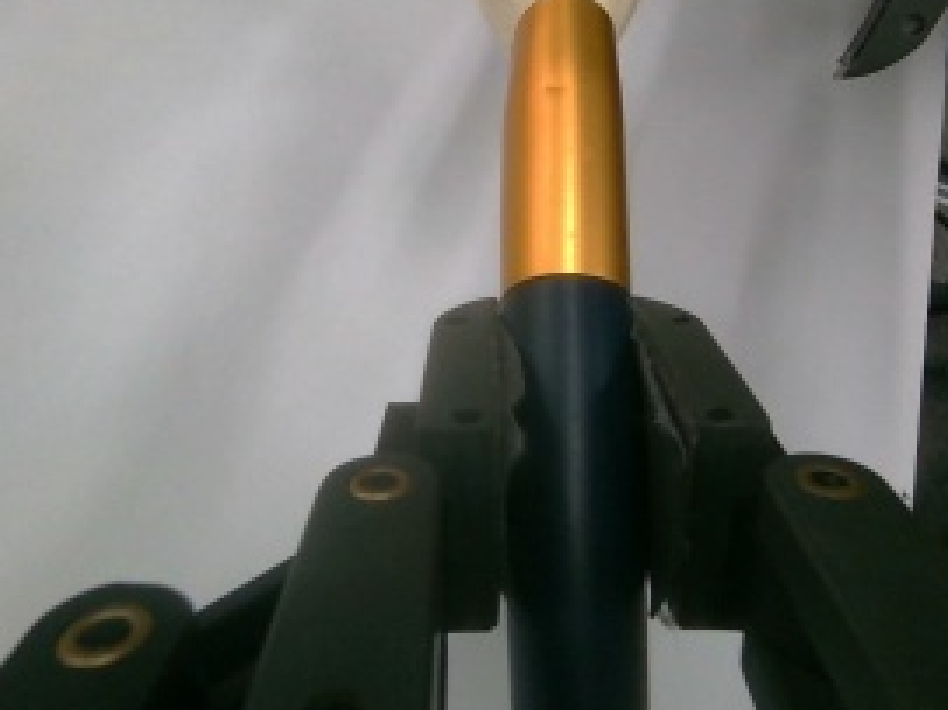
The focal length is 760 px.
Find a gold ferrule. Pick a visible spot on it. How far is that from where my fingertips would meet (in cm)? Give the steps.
Where the fingertips would meet: at (555, 365), depth ≈ 11.4 cm
Gold ferrule: at (564, 218), depth ≈ 8.5 cm
Forward = object depth - fingertip depth = 8.5 - 11.4 = -2.9 cm
Right of the fingertips ≈ -0.1 cm
Down from the fingertips ≈ -1.8 cm
Straight-line distance = √(forward² + right² + down²) = √((-2.9)² + (-0.1)² + (-1.8)²) = 3.4 cm
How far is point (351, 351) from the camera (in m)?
0.176
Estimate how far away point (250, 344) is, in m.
0.171
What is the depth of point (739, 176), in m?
0.233
